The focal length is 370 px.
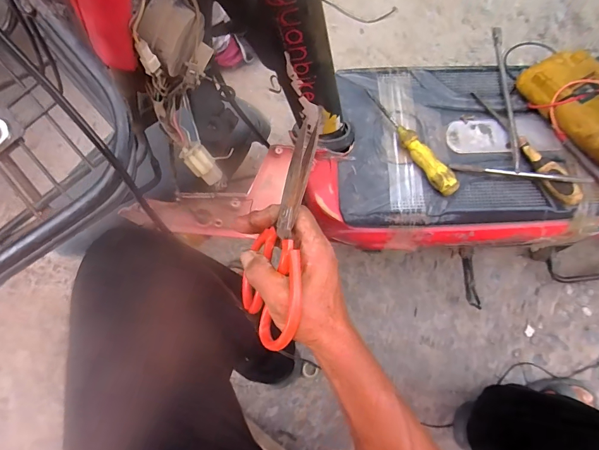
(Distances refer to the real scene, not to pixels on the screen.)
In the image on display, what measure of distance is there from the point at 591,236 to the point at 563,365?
407mm

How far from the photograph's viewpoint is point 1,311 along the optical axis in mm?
851

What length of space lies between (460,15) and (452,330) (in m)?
0.914

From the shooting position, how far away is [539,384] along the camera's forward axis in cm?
77.3

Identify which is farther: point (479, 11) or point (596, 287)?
point (479, 11)

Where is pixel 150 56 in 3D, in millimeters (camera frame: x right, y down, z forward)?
(-92, -104, 226)

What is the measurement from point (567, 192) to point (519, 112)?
0.144m

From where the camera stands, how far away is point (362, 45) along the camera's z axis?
104.8 centimetres

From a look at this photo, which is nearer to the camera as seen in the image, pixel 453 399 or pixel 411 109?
pixel 411 109

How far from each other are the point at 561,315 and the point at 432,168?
0.601 m

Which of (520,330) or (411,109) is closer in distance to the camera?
(411,109)

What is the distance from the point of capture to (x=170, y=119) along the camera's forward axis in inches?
11.16

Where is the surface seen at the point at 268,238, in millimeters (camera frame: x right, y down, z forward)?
(-30, 13, 354)

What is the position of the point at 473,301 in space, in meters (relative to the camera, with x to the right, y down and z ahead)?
(0.357, 0.157, 0.749)

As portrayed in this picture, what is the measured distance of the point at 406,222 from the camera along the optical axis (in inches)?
20.75

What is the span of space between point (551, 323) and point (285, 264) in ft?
2.647

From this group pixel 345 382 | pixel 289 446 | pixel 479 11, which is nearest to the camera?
pixel 345 382

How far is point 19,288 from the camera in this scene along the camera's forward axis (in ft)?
2.862

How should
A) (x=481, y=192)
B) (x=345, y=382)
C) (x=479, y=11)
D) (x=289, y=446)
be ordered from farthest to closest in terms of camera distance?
(x=479, y=11) → (x=289, y=446) → (x=481, y=192) → (x=345, y=382)

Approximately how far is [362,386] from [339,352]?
0.106ft

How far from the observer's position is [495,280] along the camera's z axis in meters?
0.835

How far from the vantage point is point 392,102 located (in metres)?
0.559

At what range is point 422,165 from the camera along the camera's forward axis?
520 millimetres
